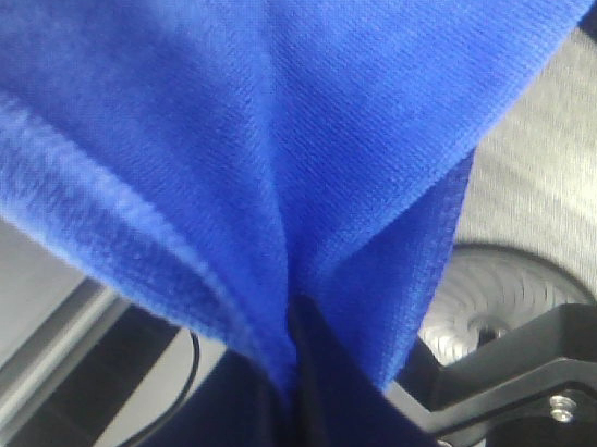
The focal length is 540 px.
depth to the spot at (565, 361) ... 0.206 m
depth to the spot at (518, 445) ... 0.205 m
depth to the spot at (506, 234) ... 1.079 m
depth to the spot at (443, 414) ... 0.251 m
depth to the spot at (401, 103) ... 0.127 m
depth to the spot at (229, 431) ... 0.071 m
